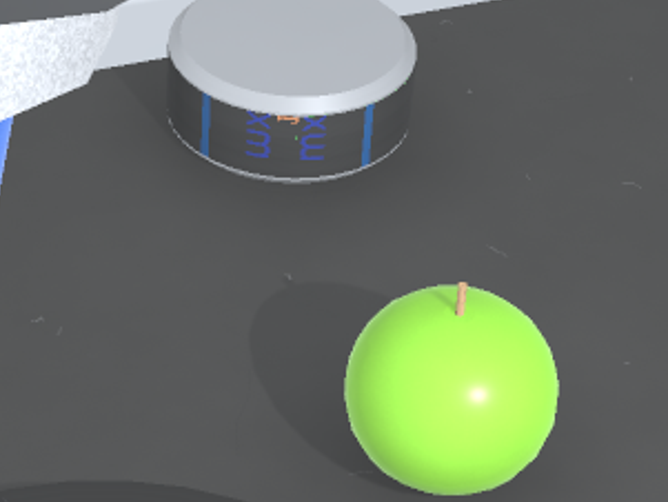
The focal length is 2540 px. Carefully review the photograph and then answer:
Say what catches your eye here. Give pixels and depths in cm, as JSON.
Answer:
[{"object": "can", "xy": [289, 78], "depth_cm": 84.2}]

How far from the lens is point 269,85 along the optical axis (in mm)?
838

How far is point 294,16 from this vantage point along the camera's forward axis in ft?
2.865

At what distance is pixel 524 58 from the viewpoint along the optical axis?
925 mm

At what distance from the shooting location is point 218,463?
0.742 m

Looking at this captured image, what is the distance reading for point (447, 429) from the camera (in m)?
0.702

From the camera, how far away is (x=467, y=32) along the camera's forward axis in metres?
0.937

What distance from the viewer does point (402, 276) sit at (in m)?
0.818
